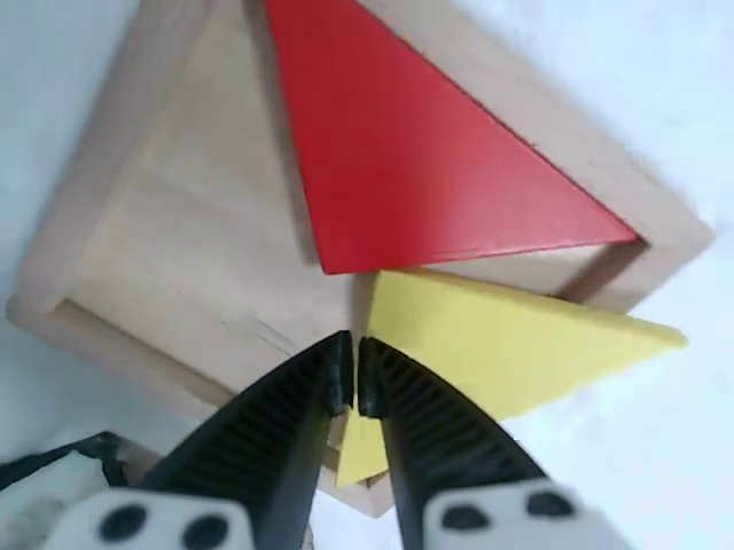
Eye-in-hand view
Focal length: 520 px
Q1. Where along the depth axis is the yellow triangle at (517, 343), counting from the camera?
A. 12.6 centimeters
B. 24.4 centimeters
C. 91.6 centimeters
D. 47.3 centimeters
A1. A.

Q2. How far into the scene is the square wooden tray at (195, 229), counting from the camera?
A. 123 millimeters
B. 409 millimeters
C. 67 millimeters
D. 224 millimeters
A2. A.

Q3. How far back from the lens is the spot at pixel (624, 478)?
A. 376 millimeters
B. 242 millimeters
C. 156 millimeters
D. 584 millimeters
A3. C.

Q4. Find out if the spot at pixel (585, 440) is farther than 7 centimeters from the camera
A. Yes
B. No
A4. A.

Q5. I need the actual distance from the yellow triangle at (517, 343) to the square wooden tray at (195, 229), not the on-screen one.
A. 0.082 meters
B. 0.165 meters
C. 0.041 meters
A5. A.

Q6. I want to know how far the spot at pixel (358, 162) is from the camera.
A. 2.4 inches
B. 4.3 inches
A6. B.

